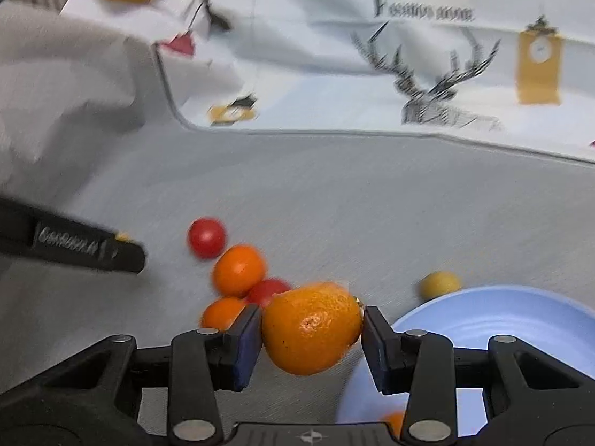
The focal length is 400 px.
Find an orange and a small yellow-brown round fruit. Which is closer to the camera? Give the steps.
Orange: at (309, 326), depth ≈ 12.7 cm
Small yellow-brown round fruit: at (440, 283), depth ≈ 26.2 cm
Compare the depths: 12.7 < 26.2
Closer: orange
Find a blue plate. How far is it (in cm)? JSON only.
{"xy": [556, 324], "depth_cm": 22.2}
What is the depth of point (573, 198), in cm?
32.9
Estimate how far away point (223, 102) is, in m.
0.511
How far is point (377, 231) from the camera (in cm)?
32.3
